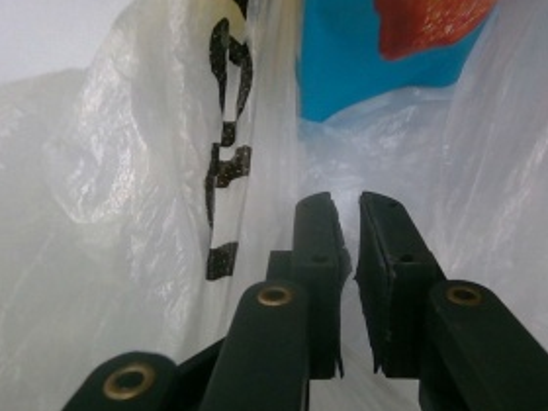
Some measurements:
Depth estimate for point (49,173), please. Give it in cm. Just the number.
14.1

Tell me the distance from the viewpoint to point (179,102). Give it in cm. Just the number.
13.4

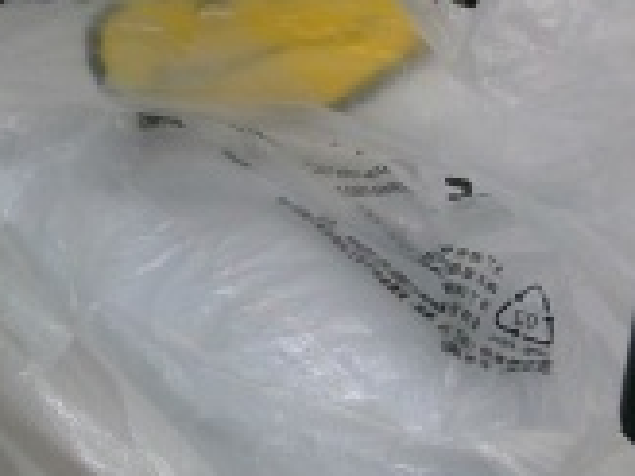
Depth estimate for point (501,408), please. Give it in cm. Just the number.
20.5

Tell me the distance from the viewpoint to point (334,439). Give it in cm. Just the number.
20.0

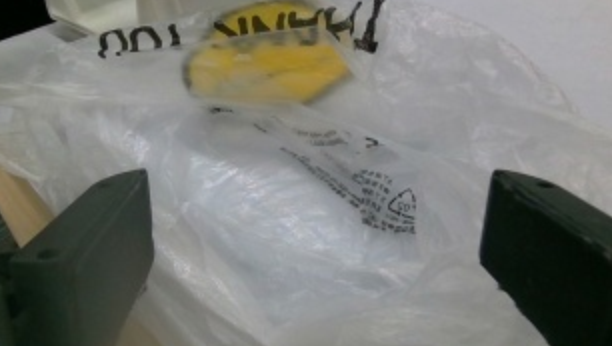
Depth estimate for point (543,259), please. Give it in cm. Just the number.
8.1

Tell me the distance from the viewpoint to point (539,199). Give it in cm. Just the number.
8.4

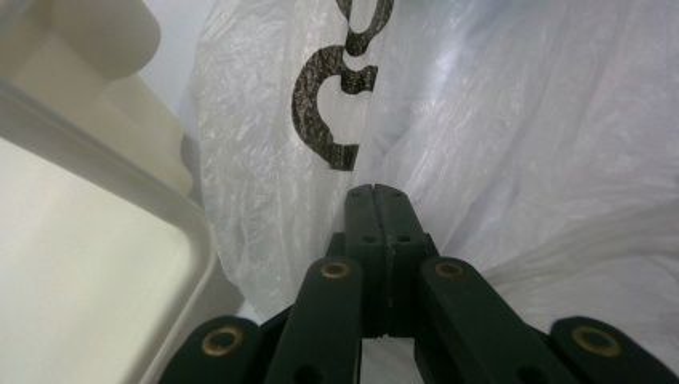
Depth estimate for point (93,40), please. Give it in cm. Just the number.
6.0

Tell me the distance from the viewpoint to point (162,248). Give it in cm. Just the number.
11.9

